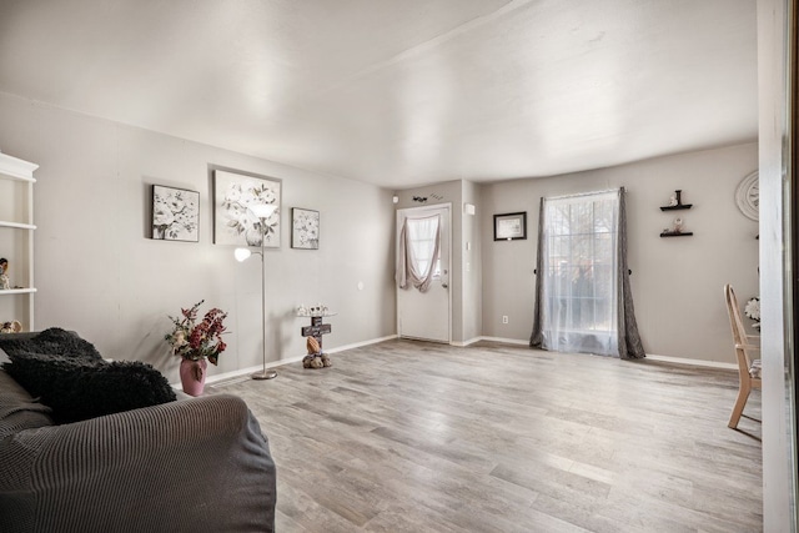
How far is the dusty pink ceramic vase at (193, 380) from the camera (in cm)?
337.1
